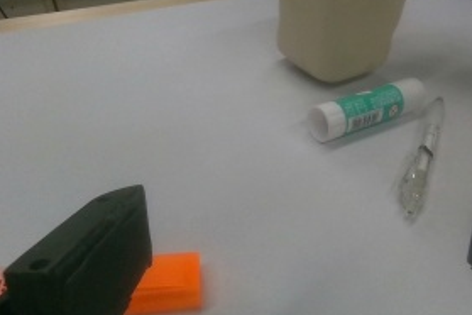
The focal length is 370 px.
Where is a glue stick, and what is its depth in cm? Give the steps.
Pixel: (359, 110)
Endpoints: (361, 92), (372, 124)
Size in the image = √((372 - 361)² + (124 - 92)²) = 34 px
Actual size ≈ 2.4 cm
Distance = focal length × actual size / size in the image = 370 × 2.4 / 34 = 26.1 cm
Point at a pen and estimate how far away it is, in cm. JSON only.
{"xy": [411, 188], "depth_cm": 22.0}
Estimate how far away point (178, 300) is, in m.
0.155
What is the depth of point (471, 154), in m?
0.263
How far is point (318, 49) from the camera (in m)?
0.284
